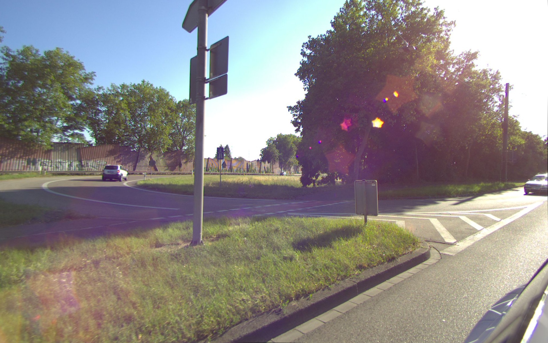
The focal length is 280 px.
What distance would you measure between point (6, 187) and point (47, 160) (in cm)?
2635

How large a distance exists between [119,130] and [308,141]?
3659 centimetres

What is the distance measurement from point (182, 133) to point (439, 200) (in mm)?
56065

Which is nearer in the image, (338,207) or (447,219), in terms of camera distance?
(447,219)

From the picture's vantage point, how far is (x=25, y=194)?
1439 cm

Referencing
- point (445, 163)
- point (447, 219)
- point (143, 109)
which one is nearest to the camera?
point (447, 219)

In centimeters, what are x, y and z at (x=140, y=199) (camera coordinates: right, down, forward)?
(-647, 147, 1409)

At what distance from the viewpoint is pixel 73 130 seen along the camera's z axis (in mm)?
44762

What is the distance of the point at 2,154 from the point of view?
34294mm

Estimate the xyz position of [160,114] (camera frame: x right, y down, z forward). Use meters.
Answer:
(-21.19, -10.01, 54.70)

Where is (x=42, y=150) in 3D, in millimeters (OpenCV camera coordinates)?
(-30743, -2322, 38182)

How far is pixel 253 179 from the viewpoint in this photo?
5251 centimetres

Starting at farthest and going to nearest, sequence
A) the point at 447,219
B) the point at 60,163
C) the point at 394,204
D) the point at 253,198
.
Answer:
the point at 60,163 > the point at 253,198 > the point at 394,204 > the point at 447,219

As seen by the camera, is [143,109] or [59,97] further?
[143,109]

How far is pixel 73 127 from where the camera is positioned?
44.2 meters

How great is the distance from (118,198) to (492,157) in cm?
5150

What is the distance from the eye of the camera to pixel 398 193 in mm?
18152

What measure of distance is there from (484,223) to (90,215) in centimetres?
1184

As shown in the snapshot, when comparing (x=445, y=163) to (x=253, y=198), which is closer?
(x=253, y=198)

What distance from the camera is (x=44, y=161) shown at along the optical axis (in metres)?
38.5

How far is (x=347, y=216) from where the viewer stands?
367 inches

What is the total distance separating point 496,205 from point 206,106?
13.9m

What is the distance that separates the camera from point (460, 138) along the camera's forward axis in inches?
1165
